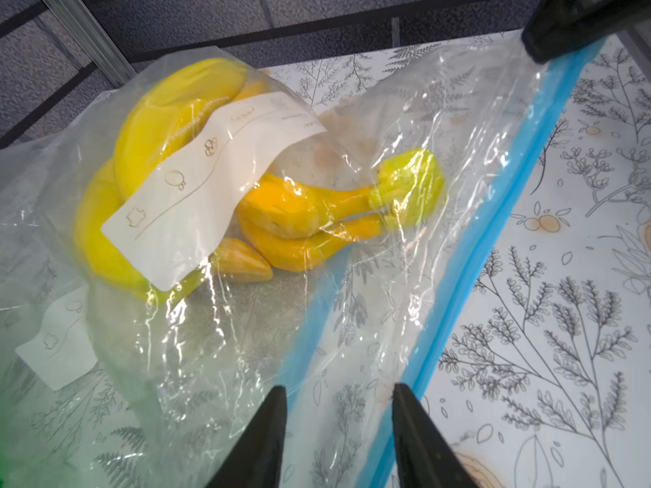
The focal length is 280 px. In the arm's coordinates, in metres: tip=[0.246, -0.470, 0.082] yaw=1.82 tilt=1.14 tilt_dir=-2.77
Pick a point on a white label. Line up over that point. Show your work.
White label: pixel (167, 227)
Where the gripper would land: (364, 419)
Gap right in the picture ≈ -0.087 m
Gap up in the picture ≈ 0.075 m
Picture right, in the arm's axes = (cos(yaw), sin(yaw)) = (cos(1.82), sin(1.82)) = (-0.247, 0.969)
Picture up, in the arm's axes = (-sin(yaw), cos(yaw)) = (-0.969, -0.247)
Move = gap right · picture right + gap up · picture up = -0.087 · (-0.247, 0.969) + 0.075 · (-0.969, -0.247) = (-0.051, -0.103) m
New position = tip + move = (0.246, -0.470) + (-0.051, -0.103) = (0.195, -0.573) m
Distance to move = √((-0.051)² + (-0.103)²) = 0.115 m
Lined up already (within 0.02 m)? 0.115 ≥ 0.02, so no
